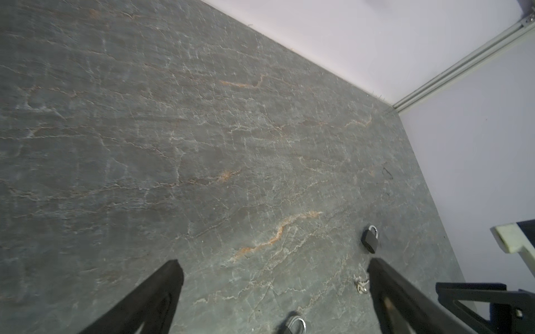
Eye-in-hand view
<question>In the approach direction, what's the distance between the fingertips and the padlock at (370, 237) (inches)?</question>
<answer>8.2</answer>
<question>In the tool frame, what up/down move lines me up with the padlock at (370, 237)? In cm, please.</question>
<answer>19.8 down</answer>
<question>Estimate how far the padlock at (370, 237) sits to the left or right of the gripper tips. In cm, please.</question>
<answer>20.0 to the right</answer>
